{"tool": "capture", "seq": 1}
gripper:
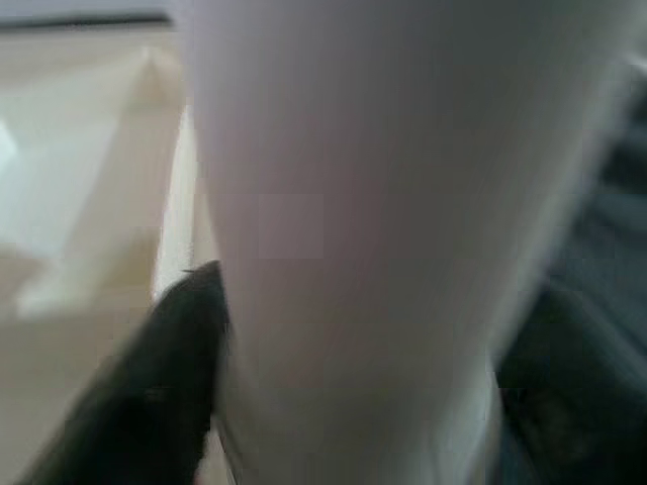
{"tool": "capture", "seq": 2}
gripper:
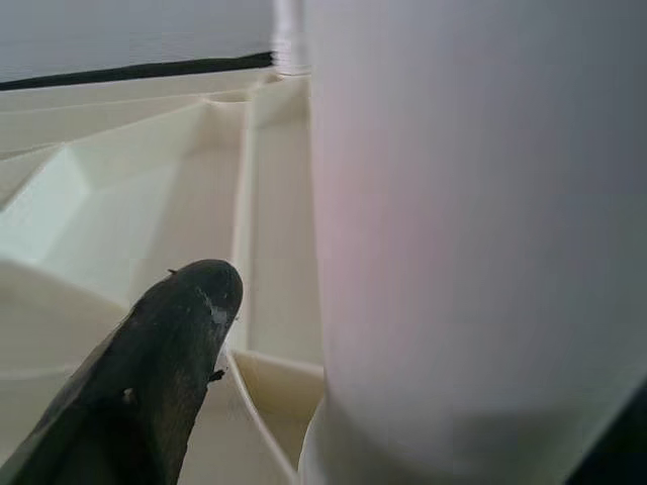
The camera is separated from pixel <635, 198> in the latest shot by 70 mm.
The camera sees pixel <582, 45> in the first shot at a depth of 42 mm.
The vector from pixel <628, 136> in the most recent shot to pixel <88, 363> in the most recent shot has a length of 98 mm.
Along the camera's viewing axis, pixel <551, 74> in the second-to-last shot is 63 mm out.
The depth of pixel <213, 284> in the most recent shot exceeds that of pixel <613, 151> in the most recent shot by 22 mm.
